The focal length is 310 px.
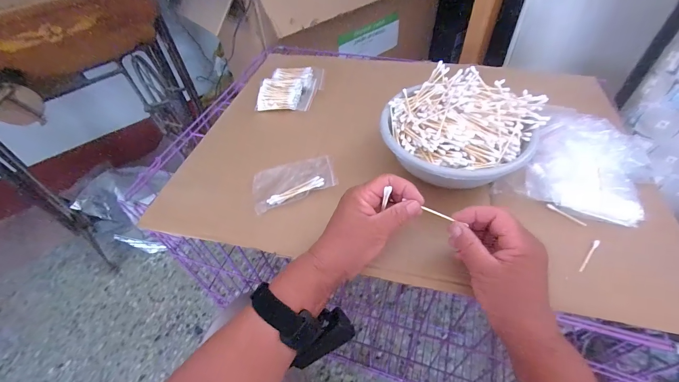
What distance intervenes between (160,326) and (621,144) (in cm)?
109.4

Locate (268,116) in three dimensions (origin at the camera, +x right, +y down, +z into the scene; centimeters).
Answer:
(-13.4, -14.0, 58.2)

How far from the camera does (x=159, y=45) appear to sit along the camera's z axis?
981 millimetres

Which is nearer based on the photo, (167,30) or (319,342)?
(319,342)

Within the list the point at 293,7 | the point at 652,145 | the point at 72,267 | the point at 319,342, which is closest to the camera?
the point at 319,342

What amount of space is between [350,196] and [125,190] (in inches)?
41.23

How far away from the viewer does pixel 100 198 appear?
101.7cm

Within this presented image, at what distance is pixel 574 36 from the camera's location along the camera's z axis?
835mm

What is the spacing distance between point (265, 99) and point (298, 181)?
20.3 centimetres

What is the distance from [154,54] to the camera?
0.989 metres

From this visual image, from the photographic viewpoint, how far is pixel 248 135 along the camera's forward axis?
554 mm

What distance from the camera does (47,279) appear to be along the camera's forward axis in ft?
3.176

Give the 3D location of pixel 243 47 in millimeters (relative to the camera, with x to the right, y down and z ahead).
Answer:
(-242, -361, 781)

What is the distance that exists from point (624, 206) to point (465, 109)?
0.210 meters

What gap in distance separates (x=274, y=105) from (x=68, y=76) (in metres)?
0.669

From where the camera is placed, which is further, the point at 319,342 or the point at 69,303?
the point at 69,303

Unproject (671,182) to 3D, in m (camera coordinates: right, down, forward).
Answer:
(0.647, -0.017, 0.603)

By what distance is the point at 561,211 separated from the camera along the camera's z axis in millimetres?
372

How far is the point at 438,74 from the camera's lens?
44.1cm

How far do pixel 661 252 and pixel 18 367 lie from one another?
1338mm

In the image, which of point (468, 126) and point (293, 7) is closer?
point (468, 126)

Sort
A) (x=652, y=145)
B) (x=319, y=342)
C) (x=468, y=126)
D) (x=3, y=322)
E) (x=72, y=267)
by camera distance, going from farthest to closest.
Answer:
(x=72, y=267) → (x=3, y=322) → (x=652, y=145) → (x=468, y=126) → (x=319, y=342)

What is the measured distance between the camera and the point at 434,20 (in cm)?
124.1
